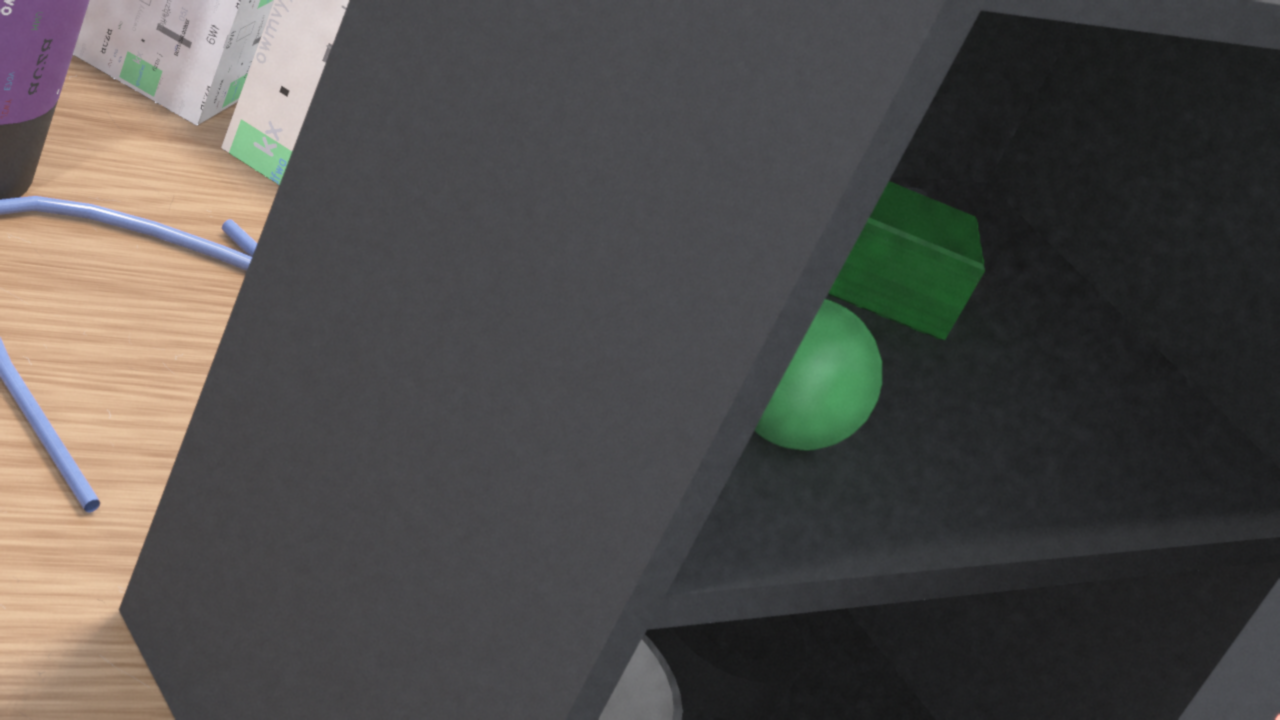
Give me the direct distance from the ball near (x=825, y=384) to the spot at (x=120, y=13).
50.7 cm.

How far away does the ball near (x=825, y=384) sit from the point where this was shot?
57.1 cm.

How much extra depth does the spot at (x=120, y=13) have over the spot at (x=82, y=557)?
24.4 cm.

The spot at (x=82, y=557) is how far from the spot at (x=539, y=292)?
25.7 cm.

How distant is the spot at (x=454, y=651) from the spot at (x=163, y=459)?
25.1 cm.

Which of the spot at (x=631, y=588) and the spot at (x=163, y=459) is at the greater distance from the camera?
The spot at (x=163, y=459).

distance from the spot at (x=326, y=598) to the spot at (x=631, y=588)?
13.3 cm.

